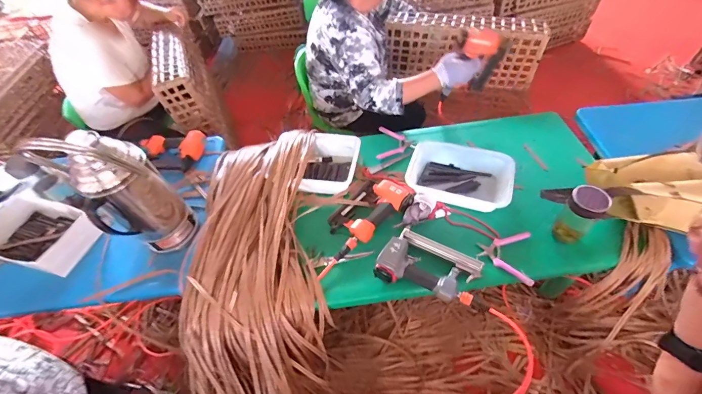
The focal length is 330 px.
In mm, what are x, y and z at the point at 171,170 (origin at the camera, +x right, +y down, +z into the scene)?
(-584, -85, 1059)

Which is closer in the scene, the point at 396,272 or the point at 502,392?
the point at 396,272

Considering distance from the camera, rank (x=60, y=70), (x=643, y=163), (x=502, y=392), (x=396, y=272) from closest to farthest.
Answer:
(x=396, y=272) → (x=643, y=163) → (x=502, y=392) → (x=60, y=70)

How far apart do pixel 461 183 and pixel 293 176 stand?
499mm

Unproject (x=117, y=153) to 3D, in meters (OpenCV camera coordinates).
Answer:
(-0.511, -0.094, 0.710)

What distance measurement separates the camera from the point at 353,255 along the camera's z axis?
2.751 ft

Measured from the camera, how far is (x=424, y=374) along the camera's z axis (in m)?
1.059

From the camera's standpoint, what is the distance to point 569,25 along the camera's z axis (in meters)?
2.247

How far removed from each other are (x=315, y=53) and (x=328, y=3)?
173 mm

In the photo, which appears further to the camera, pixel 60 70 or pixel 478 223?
pixel 60 70

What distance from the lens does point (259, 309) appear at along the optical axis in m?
0.768

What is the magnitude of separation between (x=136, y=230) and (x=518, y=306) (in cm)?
120.8

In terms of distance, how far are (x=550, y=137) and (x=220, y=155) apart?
1.105 meters

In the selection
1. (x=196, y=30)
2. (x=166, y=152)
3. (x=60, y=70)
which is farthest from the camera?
(x=196, y=30)

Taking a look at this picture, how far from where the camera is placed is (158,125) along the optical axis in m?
1.436

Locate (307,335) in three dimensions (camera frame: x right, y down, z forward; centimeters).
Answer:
(-10.9, 34.5, 80.7)

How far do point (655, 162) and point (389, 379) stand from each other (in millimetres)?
984

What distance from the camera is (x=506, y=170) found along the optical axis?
95.9 centimetres

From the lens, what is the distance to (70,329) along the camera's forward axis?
120.7 centimetres

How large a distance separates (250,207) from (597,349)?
1.172 m

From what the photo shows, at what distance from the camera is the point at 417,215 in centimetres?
88.2

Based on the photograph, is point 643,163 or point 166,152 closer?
point 643,163

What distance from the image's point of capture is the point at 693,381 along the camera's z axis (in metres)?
0.391
